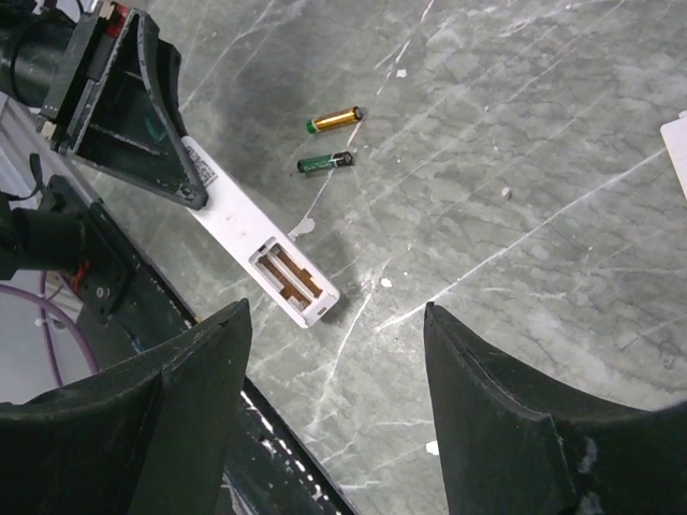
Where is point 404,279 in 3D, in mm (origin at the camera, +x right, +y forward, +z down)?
(39, 303, 14)

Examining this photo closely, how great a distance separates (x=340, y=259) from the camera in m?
0.331

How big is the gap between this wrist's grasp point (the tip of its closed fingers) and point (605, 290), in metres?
0.166

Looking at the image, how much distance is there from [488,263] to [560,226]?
0.145 ft

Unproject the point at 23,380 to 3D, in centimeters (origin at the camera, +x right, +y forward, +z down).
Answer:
(-38.4, 56.1, 14.7)

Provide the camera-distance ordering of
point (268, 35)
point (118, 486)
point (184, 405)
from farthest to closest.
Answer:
point (268, 35) > point (184, 405) > point (118, 486)

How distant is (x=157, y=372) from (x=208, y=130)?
14.41 inches

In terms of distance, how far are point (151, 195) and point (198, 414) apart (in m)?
0.400

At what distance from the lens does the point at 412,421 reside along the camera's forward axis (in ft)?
0.963

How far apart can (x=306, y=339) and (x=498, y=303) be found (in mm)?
142

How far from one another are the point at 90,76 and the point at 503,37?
0.252 meters

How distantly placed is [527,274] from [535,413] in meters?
0.213

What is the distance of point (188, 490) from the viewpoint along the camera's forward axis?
0.095m

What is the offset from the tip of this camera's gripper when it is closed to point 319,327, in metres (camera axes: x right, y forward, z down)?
(-0.015, 0.188, 0.033)

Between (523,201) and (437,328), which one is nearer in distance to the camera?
(437,328)

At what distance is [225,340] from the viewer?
12.0 cm

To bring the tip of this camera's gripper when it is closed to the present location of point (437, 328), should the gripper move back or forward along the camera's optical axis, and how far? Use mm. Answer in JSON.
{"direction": "back", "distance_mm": 28}

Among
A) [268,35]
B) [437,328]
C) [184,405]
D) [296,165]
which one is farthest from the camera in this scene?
[268,35]

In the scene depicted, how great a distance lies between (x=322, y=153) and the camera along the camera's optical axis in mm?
347

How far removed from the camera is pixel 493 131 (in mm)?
277

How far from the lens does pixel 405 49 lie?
0.314 m

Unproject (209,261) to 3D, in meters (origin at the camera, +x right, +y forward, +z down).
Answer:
(-0.115, 0.405, 0.003)

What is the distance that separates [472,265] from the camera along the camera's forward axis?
27.9 centimetres

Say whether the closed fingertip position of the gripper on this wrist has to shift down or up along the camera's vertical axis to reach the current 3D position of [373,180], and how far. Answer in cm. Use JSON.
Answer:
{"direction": "up", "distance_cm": 7.1}

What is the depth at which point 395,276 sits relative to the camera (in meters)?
0.307

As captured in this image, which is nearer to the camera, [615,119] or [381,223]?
[615,119]
